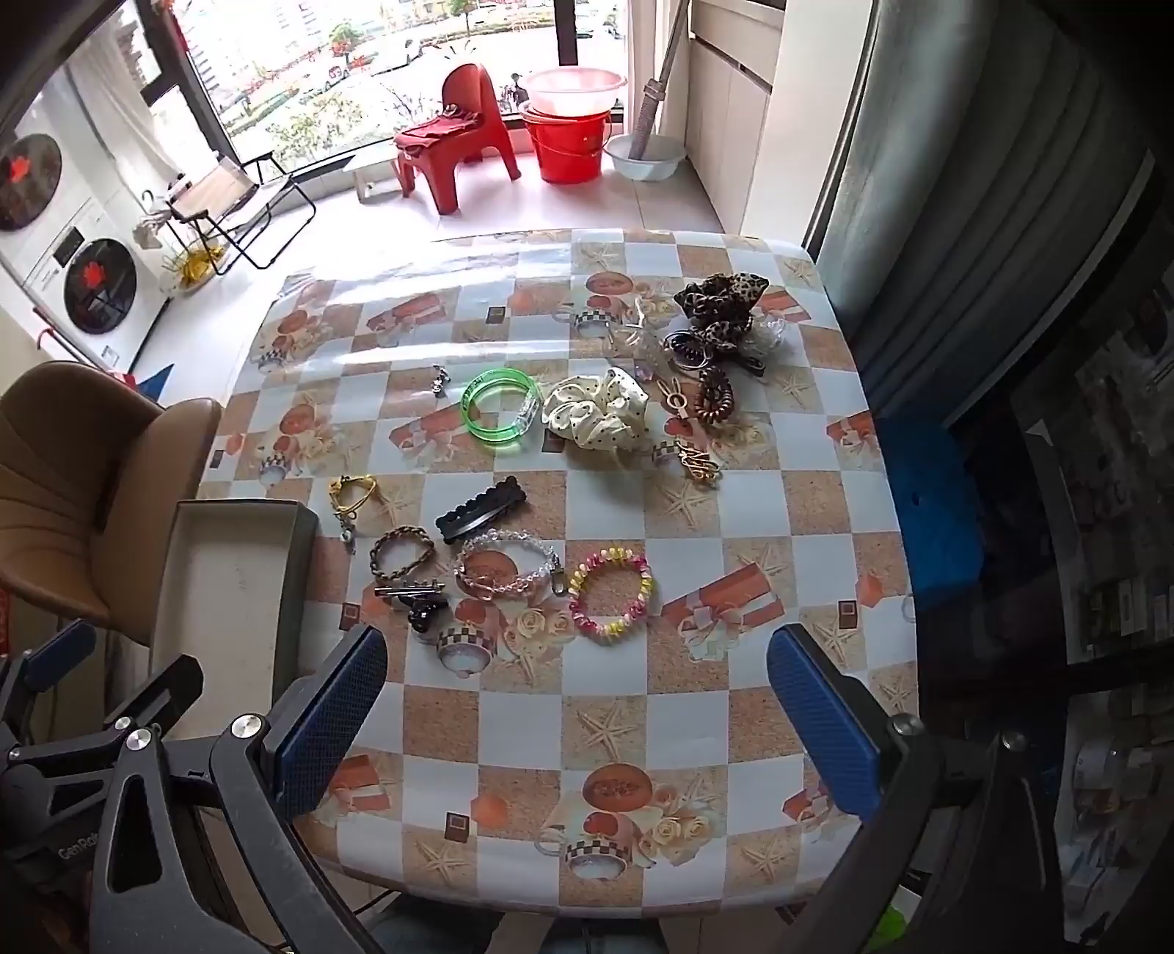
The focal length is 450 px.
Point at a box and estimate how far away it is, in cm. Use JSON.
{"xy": [238, 558], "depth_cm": 38.4}
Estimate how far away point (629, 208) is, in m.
1.429
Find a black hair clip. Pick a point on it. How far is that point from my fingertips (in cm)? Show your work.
Where the fingertips would meet: at (578, 625), depth ≈ 12.9 cm
Black hair clip: at (478, 511), depth ≈ 39.1 cm
Forward = object depth - fingertip depth = 39.1 - 12.9 = 26.2 cm
Right of the fingertips ≈ -8.6 cm
Down from the fingertips ≈ -2.7 cm
Distance = √(forward² + right² + down²) = √(26.2² + (-8.6)² + (-2.7)²) = 27.7 cm
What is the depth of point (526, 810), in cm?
29.8
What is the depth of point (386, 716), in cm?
33.1
